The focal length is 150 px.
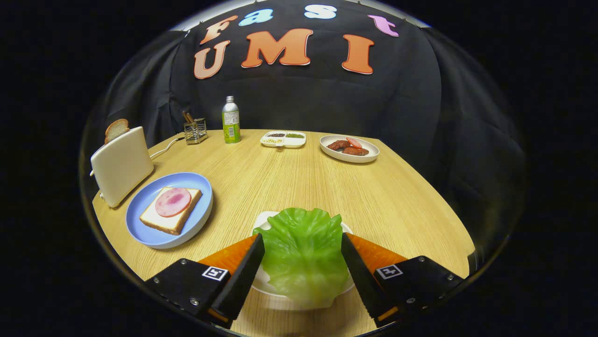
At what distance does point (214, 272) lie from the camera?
61 millimetres

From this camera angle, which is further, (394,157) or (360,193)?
(394,157)

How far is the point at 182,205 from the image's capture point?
19.3cm

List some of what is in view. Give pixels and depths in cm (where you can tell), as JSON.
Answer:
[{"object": "bread slice", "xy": [164, 221]}, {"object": "white plate", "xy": [369, 157], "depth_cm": 41.1}, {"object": "leafy greens", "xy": [303, 252], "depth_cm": 13.9}, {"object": "wire holder", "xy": [195, 130]}, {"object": "divided white dish", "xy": [283, 139], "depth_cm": 54.9}, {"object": "metal bottle", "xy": [231, 120], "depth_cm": 47.8}]

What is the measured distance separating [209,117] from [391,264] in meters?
1.108

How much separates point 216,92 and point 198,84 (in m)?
0.205

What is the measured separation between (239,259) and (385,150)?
25.28 inches

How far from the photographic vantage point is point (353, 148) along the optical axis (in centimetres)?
48.3

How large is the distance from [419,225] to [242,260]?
0.284 meters

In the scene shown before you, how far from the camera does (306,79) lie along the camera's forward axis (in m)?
0.613

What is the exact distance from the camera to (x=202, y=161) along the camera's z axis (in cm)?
39.9

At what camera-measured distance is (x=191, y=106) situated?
29.98 inches

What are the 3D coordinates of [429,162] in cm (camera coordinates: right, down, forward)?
(74.0, -8.6, 67.2)

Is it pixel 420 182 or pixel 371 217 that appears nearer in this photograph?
pixel 371 217

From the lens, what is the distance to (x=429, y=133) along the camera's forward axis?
1.987 feet

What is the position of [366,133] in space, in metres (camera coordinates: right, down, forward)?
(0.332, -0.253, 0.737)

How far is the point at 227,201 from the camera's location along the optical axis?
0.258 metres
